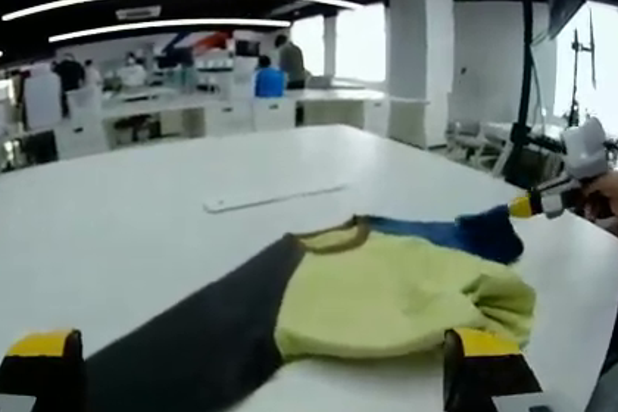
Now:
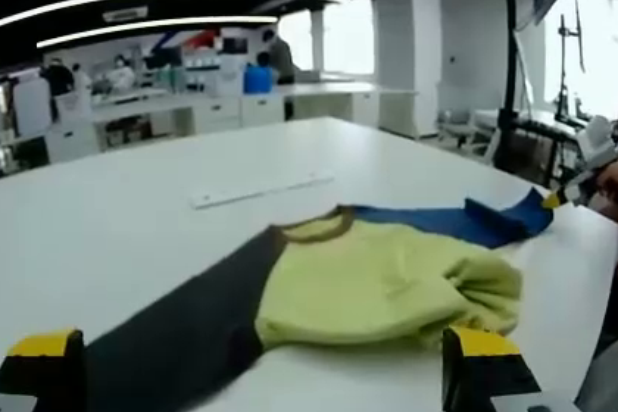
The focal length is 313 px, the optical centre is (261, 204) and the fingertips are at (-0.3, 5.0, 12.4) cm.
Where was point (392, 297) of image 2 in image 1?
[411, 312]
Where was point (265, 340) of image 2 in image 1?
[284, 352]
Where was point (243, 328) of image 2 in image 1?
[262, 339]
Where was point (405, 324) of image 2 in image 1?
[424, 340]
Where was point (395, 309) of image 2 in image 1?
[414, 324]
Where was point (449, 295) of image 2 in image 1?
[467, 310]
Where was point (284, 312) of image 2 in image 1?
[304, 324]
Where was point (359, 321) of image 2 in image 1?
[379, 335]
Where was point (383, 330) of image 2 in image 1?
[402, 345]
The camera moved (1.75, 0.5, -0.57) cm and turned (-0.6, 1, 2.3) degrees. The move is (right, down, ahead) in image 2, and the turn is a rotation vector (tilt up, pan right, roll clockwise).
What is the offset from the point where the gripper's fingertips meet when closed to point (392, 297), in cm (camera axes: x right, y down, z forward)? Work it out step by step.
Match in image 1: (411, 312)
Lens distortion: too large to triangulate
Estimated depth ≈ 26.7 cm
Right of the camera ≈ 12.2 cm
Down from the camera ≈ 8.8 cm
From the fingertips = (right, down, depth) − fingertips = (12.2, 8.8, 26.7) − (-0.3, 5.0, 12.4) = (12.5, 3.8, 14.3) cm
Would the fingertips close on that exact spot? no
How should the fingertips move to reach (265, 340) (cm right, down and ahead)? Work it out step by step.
Match in image 1: (284, 352)
Lens distortion: too large to triangulate
Estimated depth ≈ 25.5 cm
Right of the camera ≈ 0.3 cm
Down from the camera ≈ 11.9 cm
From the fingertips = (right, down, depth) − fingertips = (0.3, 11.9, 25.5) − (-0.3, 5.0, 12.4) = (0.6, 6.9, 13.1) cm
Would the fingertips close on that exact spot? no
